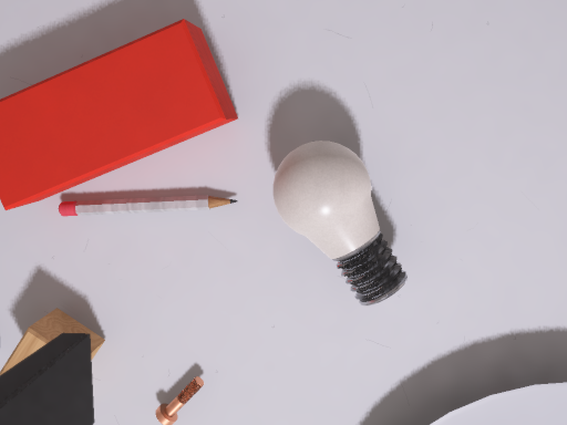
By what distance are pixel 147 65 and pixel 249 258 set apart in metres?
0.102

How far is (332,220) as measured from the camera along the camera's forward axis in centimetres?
23.5

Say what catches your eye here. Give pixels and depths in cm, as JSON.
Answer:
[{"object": "pencil", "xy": [142, 205], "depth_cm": 27.8}, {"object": "bulb", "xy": [338, 216], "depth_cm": 23.5}, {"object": "bolt", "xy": [172, 408], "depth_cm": 29.2}, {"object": "block", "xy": [101, 115], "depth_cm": 24.6}]

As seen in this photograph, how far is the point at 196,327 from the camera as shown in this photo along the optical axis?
0.960 ft

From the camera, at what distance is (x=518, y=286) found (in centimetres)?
27.2

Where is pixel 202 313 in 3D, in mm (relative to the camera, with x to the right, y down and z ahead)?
(-41, 51, 291)

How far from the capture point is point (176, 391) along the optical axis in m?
0.300

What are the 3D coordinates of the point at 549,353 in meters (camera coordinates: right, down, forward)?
(0.132, 0.070, 0.276)

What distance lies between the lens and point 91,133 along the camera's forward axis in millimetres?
248

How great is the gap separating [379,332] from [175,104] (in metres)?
0.146

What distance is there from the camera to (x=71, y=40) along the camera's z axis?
274 millimetres

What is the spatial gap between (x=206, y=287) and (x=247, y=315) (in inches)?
0.99

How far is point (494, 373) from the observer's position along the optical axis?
28.1cm

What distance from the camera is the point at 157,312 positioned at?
293mm
